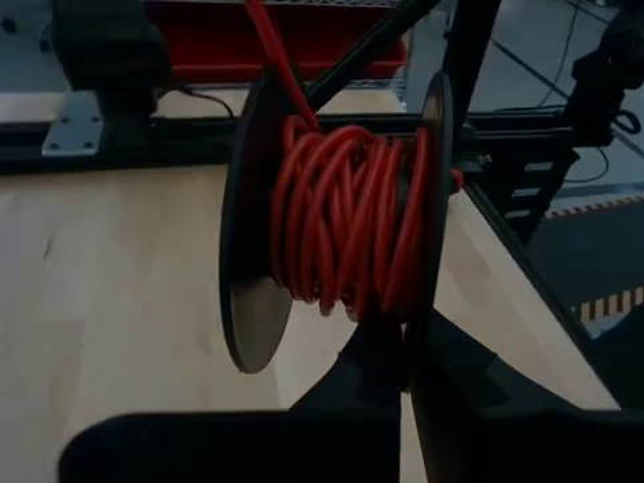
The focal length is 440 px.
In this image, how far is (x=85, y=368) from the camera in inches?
12.33

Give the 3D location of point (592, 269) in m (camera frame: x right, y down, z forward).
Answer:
(1.024, 0.104, 1.542)

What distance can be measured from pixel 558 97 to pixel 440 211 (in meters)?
3.301

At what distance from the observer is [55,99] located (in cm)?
57.1

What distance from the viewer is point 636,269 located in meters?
1.553

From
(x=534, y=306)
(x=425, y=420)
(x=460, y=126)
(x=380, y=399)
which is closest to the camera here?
(x=380, y=399)

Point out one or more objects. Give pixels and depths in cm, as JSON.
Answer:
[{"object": "small black spool", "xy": [246, 222], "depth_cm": 9.9}]

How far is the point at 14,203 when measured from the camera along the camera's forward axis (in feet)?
1.425

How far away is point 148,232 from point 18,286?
0.340ft

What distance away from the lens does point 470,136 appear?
0.539m

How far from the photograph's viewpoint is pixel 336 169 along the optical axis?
10.2 centimetres

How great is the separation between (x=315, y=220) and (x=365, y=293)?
20mm

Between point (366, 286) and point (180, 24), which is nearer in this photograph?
point (366, 286)

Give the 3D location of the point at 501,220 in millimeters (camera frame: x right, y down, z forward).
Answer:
(194, -23, 453)

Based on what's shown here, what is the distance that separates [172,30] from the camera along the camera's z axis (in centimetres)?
173.1

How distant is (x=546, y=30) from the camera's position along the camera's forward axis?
3.920 m

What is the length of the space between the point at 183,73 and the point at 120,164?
1.385 m

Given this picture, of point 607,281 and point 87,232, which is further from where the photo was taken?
point 607,281
